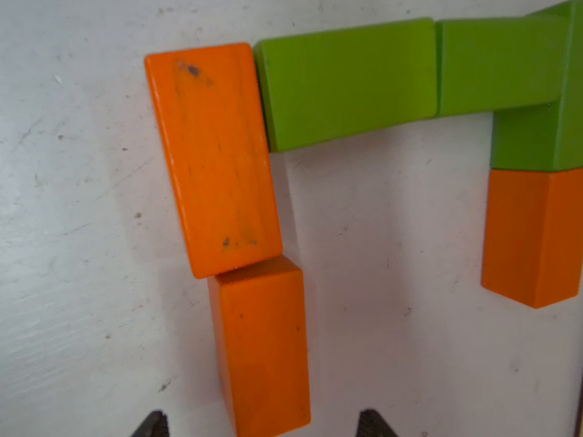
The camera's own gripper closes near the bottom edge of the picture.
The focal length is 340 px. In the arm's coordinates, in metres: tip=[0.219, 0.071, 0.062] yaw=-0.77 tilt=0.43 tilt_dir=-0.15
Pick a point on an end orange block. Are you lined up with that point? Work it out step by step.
End orange block: pixel (261, 349)
Where the gripper would land: (245, 378)
Error right in the picture: about 0.006 m
Error up in the picture: about 0.010 m
Picture right, in the arm's axes = (cos(yaw), sin(yaw)) = (cos(-0.77), sin(-0.77)) = (0.718, -0.696)
Picture up, in the arm's axes = (-sin(yaw), cos(yaw)) = (0.696, 0.718)
Move = error right * picture right + error up * picture up = 0.006 * (0.718, -0.696) + 0.010 * (0.696, 0.718) = (0.011, 0.003) m
Goal = tip + move = (0.219, 0.071) + (0.011, 0.003) = (0.230, 0.074) m
Distance to move = sqrt(0.011^2 + 0.003^2) = 0.011 m
Lined up (within 0.02 m)? 0.011 < 0.02, so yes
